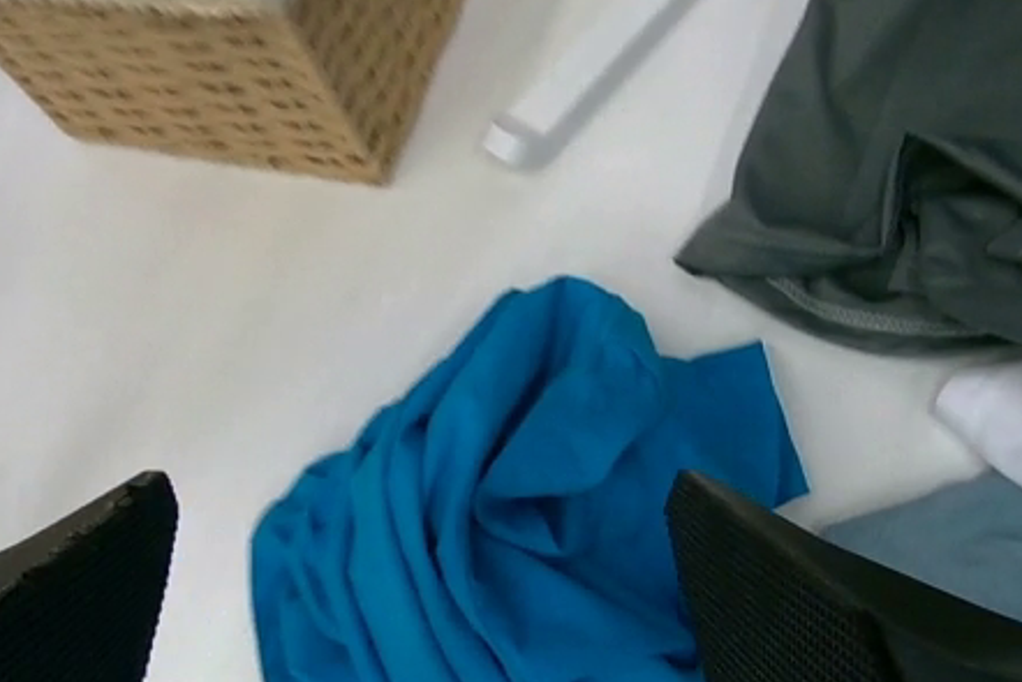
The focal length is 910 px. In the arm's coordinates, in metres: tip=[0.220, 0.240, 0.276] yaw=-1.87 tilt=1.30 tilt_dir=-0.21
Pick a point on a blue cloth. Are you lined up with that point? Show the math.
Blue cloth: at (468, 588)
Where the gripper would land if it went straight down: (588, 635)
Offset right in the picture ≈ -0.036 m
Offset up in the picture ≈ 0.015 m
Picture right, in the arm's axes = (cos(yaw), sin(yaw)) = (cos(-1.87), sin(-1.87)) = (-0.295, -0.956)
Picture up, in the arm's axes = (-sin(yaw), cos(yaw)) = (0.956, -0.295)
Move = offset right * picture right + offset up * picture up = -0.036 * (-0.295, -0.956) + 0.015 * (0.956, -0.295) = (0.025, 0.030) m
Goal = tip + move = (0.220, 0.240) + (0.025, 0.030) = (0.245, 0.270) m
Length of the move = sqrt(0.025^2 + 0.030^2) = 0.039 m
Lined up (within 0.02 m)? 0.039 >= 0.02, so no
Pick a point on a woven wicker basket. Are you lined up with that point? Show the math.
Woven wicker basket: at (257, 15)
Where the gripper would land if it went straight down: (588, 635)
Offset right in the picture ≈ -0.118 m
Offset up in the picture ≈ 0.267 m
Picture right, in the arm's axes = (cos(yaw), sin(yaw)) = (cos(-1.87), sin(-1.87)) = (-0.295, -0.956)
Picture up, in the arm's axes = (-sin(yaw), cos(yaw)) = (0.956, -0.295)
Move = offset right * picture right + offset up * picture up = -0.118 * (-0.295, -0.956) + 0.267 * (0.956, -0.295) = (0.290, 0.034) m
Goal = tip + move = (0.220, 0.240) + (0.290, 0.034) = (0.510, 0.274) m
Length of the move = sqrt(0.290^2 + 0.034^2) = 0.292 m
Lined up (within 0.02 m)? 0.292 >= 0.02, so no
